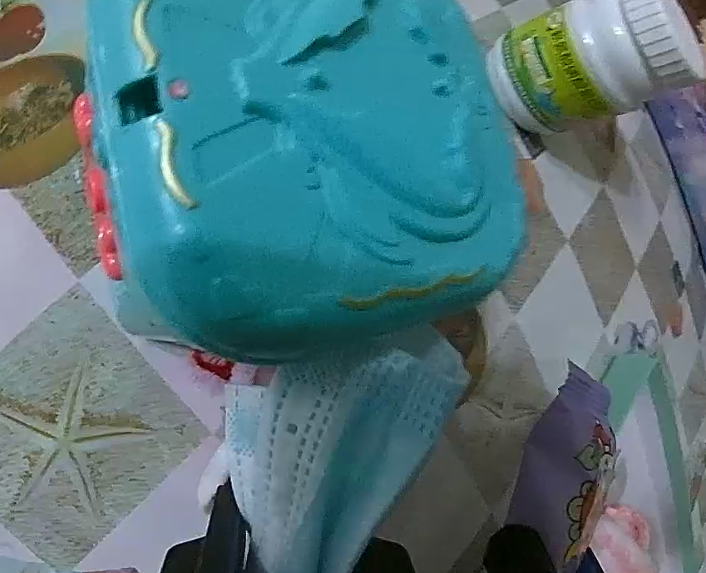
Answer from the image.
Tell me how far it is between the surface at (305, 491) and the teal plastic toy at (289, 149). 5.3 cm
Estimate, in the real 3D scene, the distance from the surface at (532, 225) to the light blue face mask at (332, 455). 19.4 cm
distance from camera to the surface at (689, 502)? 29.0 cm
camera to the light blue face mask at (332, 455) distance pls 8.0 cm
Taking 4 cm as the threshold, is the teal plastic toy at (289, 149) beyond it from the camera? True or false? true
